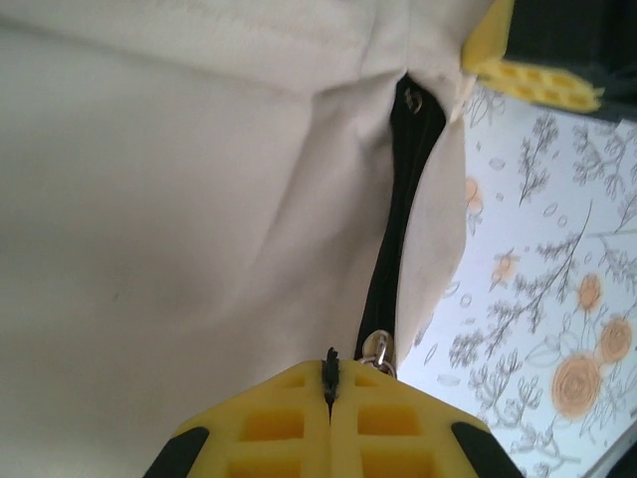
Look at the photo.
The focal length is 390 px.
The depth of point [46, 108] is 0.134 meters.
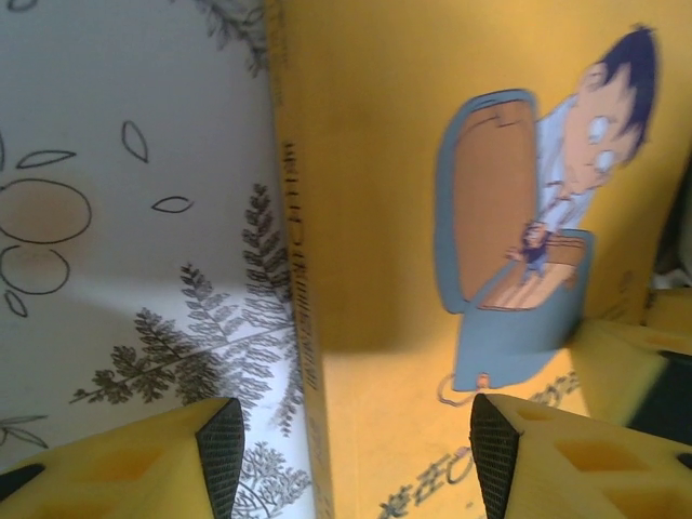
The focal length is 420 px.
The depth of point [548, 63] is 0.092 meters.
